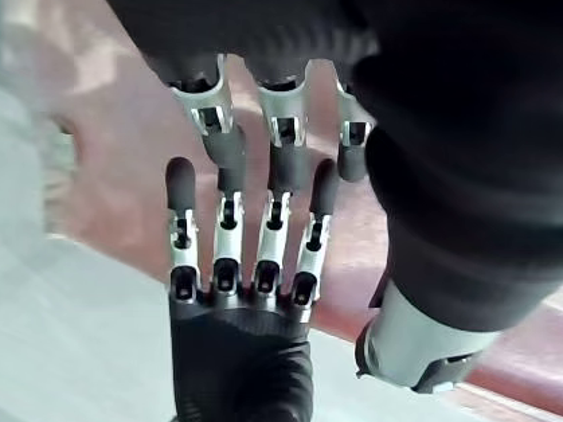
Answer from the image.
depth check: point (38, 348) vs point (12, 174), which is farther

point (38, 348)

Does point (46, 6) or point (175, 200) sit farther from the camera?

point (46, 6)

am i right that point (227, 358) is further from camera than point (538, 300)
True or false?

true

I'd like the distance from the camera to point (255, 413). I need it in cm. Digits only.

19

